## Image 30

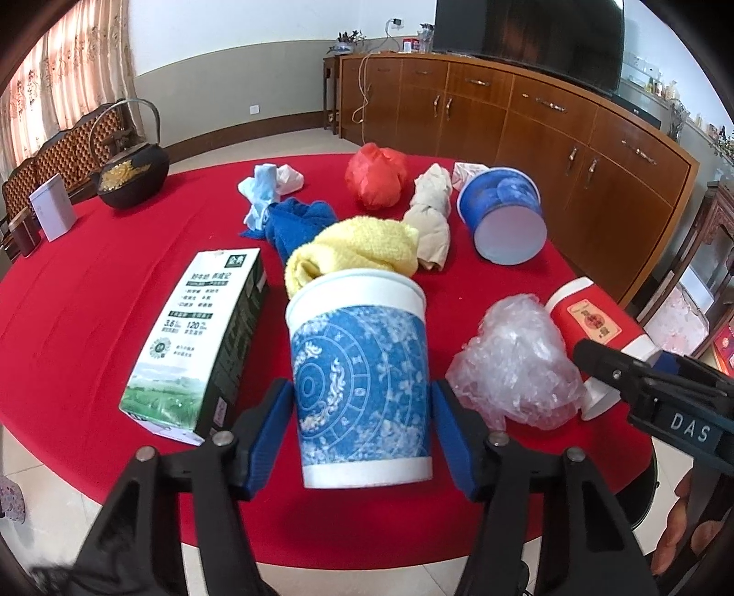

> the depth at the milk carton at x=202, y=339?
About 13.1 cm.
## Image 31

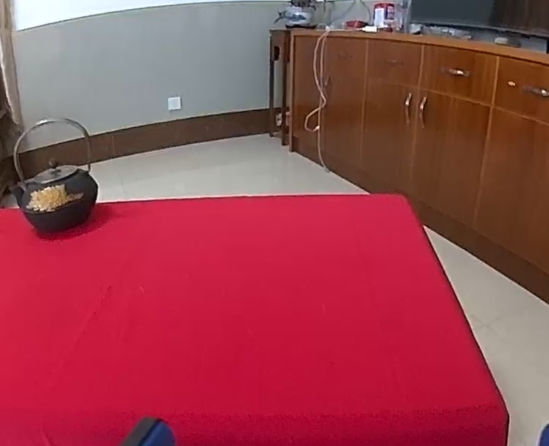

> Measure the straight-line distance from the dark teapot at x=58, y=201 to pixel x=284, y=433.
About 56.0 cm.
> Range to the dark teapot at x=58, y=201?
About 70.2 cm.
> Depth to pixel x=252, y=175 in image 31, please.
About 241.1 cm.
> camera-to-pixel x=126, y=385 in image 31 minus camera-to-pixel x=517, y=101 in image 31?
About -81.5 cm.
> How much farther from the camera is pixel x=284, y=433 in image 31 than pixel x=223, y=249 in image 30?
10.2 cm.
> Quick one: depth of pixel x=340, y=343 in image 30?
About 10.3 cm.
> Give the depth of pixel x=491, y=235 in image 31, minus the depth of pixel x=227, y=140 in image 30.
-63.9 cm.
